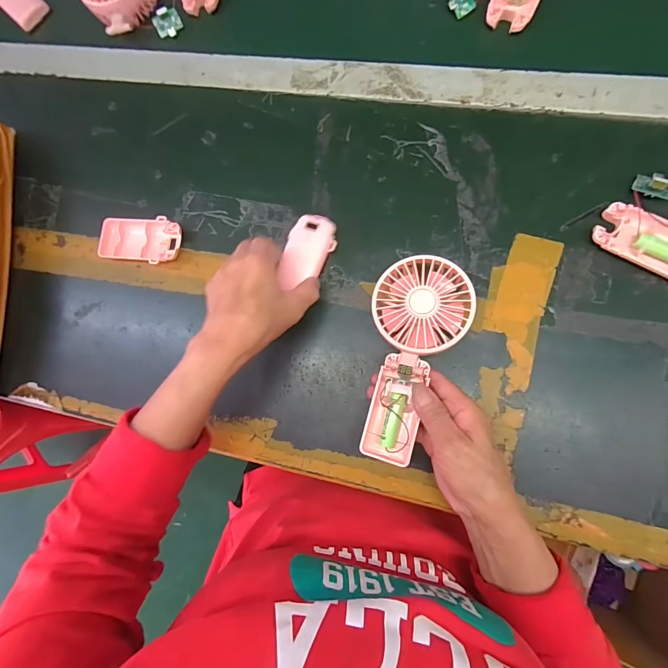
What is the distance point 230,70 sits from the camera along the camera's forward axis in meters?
0.422

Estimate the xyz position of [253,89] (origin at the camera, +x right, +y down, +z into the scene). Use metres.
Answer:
(-0.091, -0.276, 0.413)

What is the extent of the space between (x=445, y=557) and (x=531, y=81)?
0.462m

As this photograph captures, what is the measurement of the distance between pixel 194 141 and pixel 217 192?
6.8 cm

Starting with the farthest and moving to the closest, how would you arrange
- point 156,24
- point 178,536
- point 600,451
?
1. point 178,536
2. point 156,24
3. point 600,451

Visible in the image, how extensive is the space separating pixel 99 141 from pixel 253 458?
1.340 ft

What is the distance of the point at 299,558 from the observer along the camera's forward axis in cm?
27.2

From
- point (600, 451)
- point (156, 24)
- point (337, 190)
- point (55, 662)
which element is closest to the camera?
point (55, 662)

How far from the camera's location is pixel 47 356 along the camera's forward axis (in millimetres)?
420

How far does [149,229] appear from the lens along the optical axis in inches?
15.97

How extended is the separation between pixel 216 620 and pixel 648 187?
18.99 inches

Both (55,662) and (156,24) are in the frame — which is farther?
(156,24)

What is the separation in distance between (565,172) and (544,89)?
8.5 cm

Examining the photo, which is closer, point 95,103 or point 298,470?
point 298,470

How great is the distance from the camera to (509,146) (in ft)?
1.207

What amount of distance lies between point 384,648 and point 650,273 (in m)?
0.376

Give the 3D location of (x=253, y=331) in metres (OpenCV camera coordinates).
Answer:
(-0.065, -0.002, 0.294)

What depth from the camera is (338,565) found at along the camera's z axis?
0.273m

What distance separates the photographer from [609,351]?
1.088 feet

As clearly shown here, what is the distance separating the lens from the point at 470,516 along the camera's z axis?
0.288 m

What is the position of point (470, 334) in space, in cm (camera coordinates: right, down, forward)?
(13.3, 0.1, 35.8)

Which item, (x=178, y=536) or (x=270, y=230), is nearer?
(x=270, y=230)

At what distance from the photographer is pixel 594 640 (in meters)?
0.271
